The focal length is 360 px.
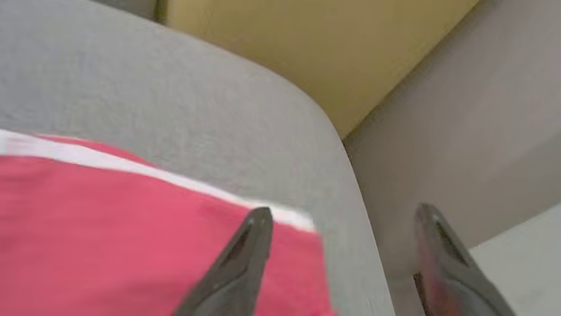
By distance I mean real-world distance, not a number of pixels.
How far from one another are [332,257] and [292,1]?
275mm

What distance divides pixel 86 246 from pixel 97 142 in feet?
0.200

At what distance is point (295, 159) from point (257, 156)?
39mm

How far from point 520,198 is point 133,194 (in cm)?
50.5

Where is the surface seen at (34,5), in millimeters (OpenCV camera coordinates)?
(-163, -101, 272)

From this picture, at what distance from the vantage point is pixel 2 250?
17.1 centimetres

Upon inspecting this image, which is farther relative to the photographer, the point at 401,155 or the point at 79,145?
the point at 401,155

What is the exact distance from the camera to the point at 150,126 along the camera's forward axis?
0.805ft

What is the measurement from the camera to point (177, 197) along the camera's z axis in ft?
0.724

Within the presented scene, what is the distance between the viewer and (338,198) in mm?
301

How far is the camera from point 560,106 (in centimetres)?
35.7

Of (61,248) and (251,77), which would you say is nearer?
(61,248)

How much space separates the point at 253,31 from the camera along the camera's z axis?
42.4 centimetres

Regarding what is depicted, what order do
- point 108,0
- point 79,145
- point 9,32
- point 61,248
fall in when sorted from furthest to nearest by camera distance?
point 108,0
point 9,32
point 79,145
point 61,248

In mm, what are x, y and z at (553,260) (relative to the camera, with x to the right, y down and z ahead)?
(446, 167, 519)

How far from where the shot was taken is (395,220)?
0.549m

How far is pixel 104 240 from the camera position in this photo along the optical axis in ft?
0.634
